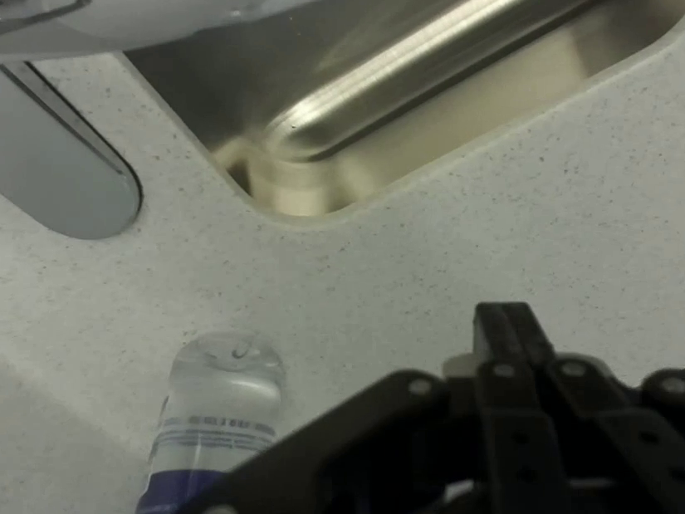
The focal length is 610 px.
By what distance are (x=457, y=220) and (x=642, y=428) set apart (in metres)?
0.262

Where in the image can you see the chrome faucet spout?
(186, 5)

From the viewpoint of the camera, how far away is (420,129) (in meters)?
0.407

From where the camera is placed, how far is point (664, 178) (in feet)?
1.100

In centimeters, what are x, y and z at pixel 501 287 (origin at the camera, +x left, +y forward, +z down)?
(-10.2, 38.3, 2.0)

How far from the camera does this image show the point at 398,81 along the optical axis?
43.0 cm

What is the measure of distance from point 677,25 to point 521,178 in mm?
106

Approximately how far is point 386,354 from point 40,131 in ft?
0.801

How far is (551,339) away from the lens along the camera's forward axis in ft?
1.347

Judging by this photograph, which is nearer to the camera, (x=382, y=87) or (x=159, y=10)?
(x=159, y=10)

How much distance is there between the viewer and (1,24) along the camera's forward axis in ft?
0.594

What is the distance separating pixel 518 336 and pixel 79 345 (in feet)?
1.127

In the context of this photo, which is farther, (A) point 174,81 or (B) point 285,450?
(A) point 174,81

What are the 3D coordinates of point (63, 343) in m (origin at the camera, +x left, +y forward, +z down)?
(0.179, 0.406, 0.056)

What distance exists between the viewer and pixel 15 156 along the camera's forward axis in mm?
316

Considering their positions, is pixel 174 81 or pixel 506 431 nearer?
pixel 506 431

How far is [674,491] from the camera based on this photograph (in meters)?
0.081

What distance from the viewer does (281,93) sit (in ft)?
1.487
